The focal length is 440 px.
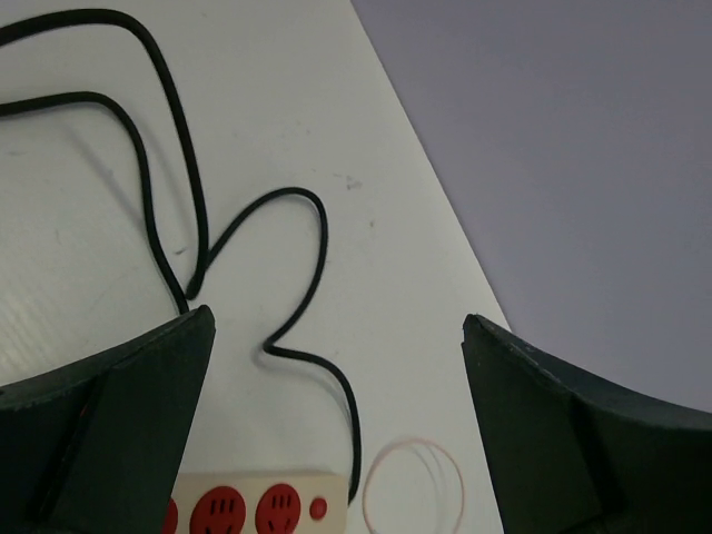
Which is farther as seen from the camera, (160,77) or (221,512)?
(160,77)

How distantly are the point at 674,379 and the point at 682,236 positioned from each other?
21.0 cm

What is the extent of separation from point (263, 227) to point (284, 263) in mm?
36

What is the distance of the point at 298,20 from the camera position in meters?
0.471

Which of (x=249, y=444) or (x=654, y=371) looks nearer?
(x=249, y=444)

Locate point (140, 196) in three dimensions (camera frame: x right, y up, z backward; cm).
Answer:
(-15.1, 5.2, -30.6)

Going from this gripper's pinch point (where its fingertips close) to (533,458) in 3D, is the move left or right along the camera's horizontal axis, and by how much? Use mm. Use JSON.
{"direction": "right", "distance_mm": 44}

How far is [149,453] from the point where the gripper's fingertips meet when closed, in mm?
68

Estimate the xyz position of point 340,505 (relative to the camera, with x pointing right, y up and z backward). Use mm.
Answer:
(-10, -184, -338)

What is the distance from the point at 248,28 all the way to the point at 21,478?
442 mm

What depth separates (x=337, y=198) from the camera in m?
0.453

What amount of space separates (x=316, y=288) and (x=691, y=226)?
416 mm

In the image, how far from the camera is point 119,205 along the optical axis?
29.5 cm

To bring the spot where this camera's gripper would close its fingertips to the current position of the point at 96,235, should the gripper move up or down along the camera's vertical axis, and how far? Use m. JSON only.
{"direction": "up", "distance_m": 0.040}

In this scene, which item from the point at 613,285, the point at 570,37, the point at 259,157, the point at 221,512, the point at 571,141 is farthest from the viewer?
the point at 613,285

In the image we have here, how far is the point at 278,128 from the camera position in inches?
16.35

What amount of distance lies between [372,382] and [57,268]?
0.283 meters

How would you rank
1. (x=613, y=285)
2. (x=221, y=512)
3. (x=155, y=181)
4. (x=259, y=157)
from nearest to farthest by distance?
(x=221, y=512), (x=155, y=181), (x=259, y=157), (x=613, y=285)

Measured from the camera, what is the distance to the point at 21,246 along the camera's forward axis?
0.250m

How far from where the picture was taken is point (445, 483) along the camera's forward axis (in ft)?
1.565

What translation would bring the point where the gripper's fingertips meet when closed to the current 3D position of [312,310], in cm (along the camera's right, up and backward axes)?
(-3.2, -2.0, -24.6)

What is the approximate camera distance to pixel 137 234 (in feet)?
0.979

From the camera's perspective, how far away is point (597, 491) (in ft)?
0.221

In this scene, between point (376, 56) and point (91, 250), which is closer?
point (91, 250)

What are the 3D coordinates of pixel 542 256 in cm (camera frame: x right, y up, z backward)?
(25.3, 1.8, -58.3)

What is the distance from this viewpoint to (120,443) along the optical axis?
0.092 meters

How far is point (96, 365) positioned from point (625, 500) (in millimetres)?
101
